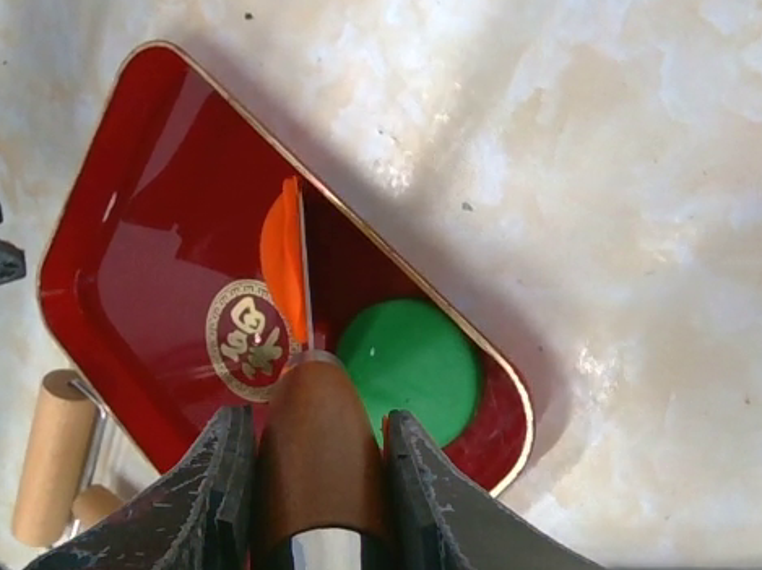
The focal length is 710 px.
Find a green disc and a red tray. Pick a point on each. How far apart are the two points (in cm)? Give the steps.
Green disc: pixel (403, 348), depth ≈ 26.4 cm
Red tray: pixel (150, 275), depth ≈ 34.8 cm
Offset in the image plane ≈ 12.3 cm
Depth offset = 34.8 − 26.4 = 8.4 cm
Distance = √(offset in the image plane² + depth offset²) = √(12.3² + 8.4²) = 14.9 cm
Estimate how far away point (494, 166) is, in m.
0.245
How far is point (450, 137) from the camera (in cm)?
25.2
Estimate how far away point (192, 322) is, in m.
0.337
